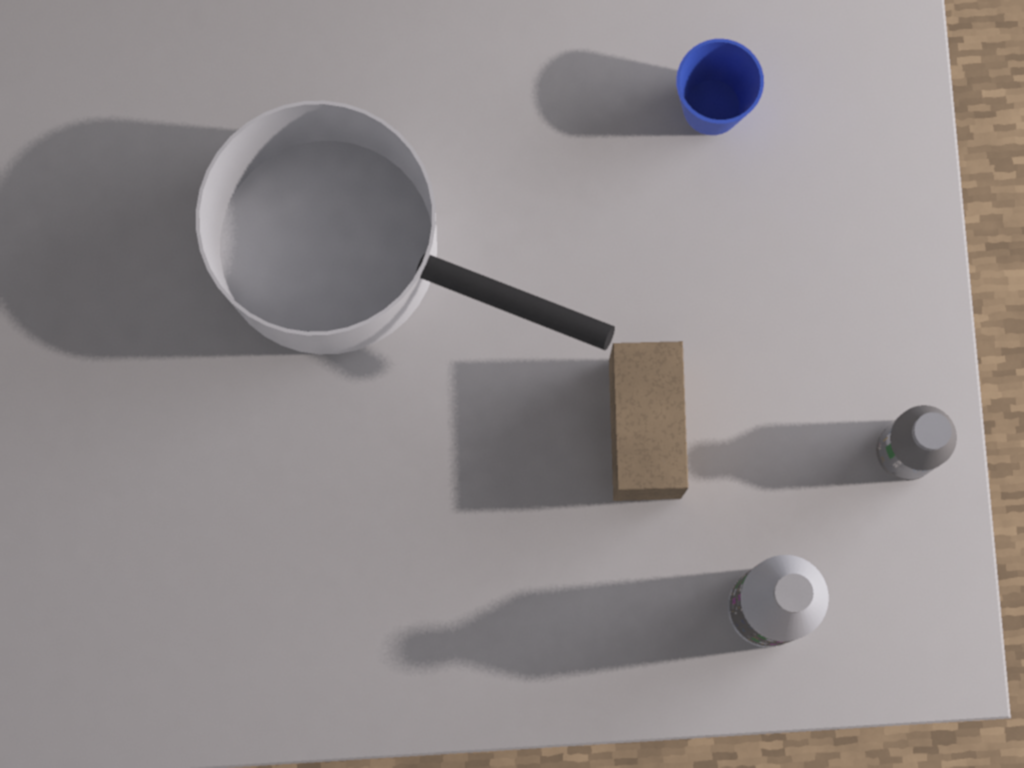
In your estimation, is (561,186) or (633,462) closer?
(633,462)

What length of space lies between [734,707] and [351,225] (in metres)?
0.54

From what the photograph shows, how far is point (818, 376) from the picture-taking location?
2.06 m

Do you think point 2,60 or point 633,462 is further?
point 2,60

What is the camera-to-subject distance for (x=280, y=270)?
207.2 centimetres

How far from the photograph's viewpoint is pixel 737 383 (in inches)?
81.09

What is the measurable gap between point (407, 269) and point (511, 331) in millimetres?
106

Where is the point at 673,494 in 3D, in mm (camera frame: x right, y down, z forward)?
(137, 94, 2002)

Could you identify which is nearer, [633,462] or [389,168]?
[633,462]

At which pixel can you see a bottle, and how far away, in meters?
(778, 601), 1.832 meters

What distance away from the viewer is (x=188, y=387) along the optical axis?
2.06 meters

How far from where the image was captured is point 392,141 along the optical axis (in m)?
2.01

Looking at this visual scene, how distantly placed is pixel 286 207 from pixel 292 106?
5.02 inches

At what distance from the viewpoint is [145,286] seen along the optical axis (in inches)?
81.66

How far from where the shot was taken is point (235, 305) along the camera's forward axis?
195.4 centimetres

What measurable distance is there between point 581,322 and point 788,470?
0.25 meters

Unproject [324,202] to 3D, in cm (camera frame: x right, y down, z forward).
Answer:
(-16.5, -16.0, 208.1)

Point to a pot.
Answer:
[338,233]

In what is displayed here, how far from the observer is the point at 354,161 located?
2.09 m
